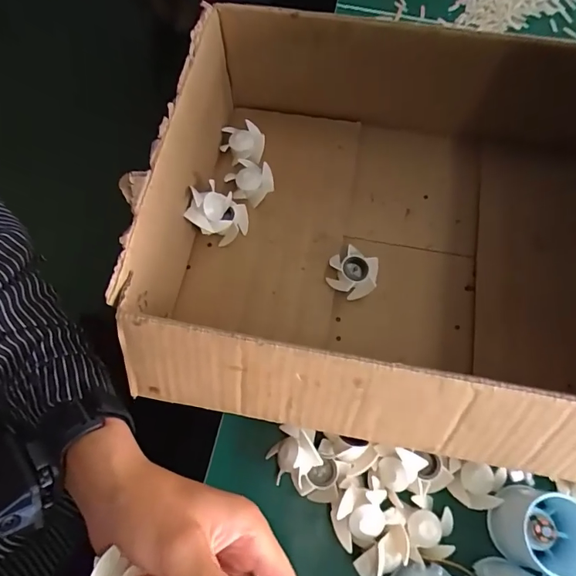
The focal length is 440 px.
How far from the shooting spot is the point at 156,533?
9.31 inches

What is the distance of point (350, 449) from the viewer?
1.052ft

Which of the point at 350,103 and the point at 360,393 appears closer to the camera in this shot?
the point at 360,393

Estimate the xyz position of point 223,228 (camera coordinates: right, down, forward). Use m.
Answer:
(-0.056, -0.053, 0.384)

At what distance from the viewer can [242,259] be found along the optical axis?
39.7cm

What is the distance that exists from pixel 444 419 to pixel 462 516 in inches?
4.86

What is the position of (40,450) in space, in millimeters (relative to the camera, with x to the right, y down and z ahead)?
(-166, 109, 292)

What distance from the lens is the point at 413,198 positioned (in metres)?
0.430

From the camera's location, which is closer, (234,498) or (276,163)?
(234,498)

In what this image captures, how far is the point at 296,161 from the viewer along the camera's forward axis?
0.435 metres

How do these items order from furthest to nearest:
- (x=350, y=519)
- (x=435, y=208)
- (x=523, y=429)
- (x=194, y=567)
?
(x=435, y=208) → (x=350, y=519) → (x=523, y=429) → (x=194, y=567)

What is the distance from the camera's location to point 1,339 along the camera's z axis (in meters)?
0.332

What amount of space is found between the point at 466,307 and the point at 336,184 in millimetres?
167

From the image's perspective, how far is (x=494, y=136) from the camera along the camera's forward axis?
0.443 metres

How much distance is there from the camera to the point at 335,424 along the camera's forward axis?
0.290 metres

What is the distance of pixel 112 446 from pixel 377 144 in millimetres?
367

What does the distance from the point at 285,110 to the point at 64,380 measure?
335mm

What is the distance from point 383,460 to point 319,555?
0.090 m

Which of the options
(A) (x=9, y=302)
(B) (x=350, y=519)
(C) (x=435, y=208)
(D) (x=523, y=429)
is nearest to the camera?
(D) (x=523, y=429)

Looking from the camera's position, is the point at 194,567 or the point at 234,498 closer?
the point at 194,567

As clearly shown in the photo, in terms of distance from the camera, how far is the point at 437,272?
1.322ft

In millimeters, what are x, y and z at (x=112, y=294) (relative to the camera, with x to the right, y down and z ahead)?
(-110, 4, 274)

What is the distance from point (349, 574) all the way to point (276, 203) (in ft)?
1.033
